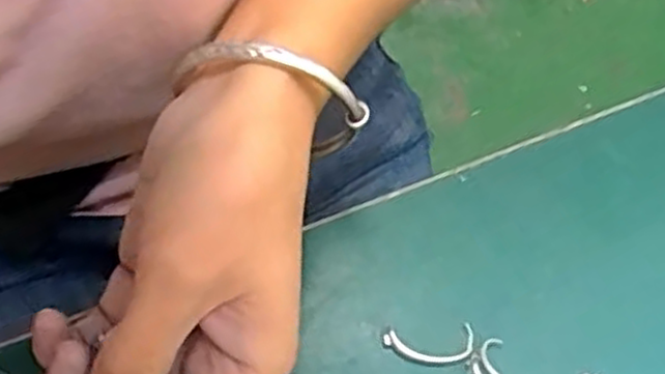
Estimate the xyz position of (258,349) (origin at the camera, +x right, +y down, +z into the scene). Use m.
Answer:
(-0.020, 0.045, 0.215)

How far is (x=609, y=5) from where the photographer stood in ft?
4.08

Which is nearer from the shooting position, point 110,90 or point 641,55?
point 110,90

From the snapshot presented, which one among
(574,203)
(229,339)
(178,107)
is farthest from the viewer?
(574,203)

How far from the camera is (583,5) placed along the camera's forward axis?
1239mm

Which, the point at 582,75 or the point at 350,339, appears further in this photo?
the point at 582,75

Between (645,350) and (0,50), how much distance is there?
240mm

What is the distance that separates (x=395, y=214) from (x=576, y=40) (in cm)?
99.4

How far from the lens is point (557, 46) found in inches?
47.16

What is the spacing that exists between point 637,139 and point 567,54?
920 millimetres

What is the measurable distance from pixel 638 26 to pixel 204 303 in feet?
3.84

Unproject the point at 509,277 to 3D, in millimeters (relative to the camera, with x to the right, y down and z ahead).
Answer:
(64, 33, 293)

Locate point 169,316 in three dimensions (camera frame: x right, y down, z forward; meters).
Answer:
(-0.042, 0.034, 0.202)

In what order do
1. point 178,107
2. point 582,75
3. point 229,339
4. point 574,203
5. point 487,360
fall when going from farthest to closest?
1. point 582,75
2. point 574,203
3. point 487,360
4. point 178,107
5. point 229,339

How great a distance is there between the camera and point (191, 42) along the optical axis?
0.27 meters

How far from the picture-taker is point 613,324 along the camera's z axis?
11.23 inches

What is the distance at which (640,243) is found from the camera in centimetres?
30.0

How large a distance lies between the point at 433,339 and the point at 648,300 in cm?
8.0

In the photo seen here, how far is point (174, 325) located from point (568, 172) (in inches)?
6.90

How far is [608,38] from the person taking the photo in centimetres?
121.7

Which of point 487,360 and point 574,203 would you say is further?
point 574,203

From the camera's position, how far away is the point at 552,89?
1.16m

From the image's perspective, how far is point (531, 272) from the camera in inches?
11.54
